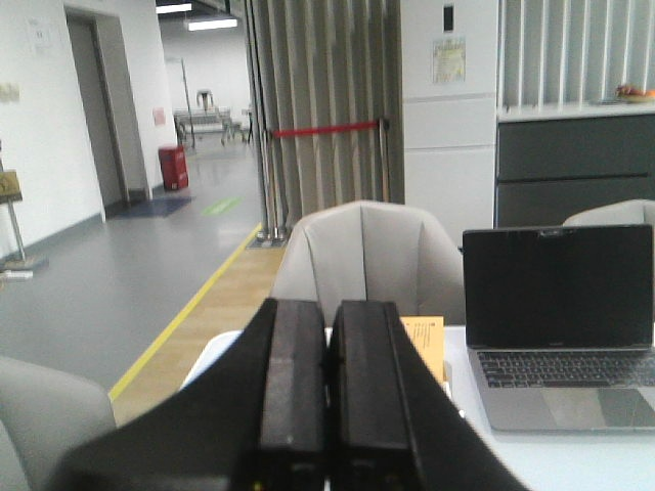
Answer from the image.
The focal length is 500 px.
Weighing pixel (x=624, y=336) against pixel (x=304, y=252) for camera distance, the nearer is pixel (x=624, y=336).
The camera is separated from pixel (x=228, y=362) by 0.088 meters.
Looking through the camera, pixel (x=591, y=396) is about 0.719 meters away.
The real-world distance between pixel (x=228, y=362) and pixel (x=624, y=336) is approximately 0.919 meters.
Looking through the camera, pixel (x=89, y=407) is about 0.812 meters away.
